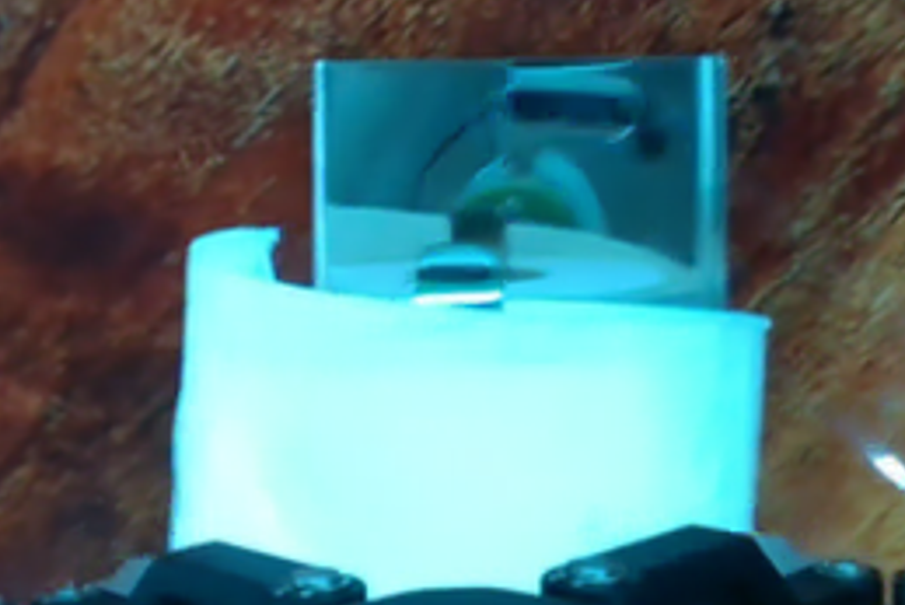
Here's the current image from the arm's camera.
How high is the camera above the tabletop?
387 millimeters
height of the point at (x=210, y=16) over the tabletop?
0 millimeters
